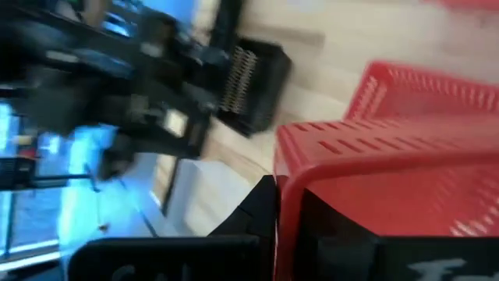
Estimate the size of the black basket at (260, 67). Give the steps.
Real size ≈ 15.7 cm
Edge pixels: (242, 134), (266, 43)
Apparent size = √((266 - 242)² + (134 - 43)²) = 94 px
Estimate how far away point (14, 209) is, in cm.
386.5
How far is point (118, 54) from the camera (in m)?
0.221
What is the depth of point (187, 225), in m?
0.622
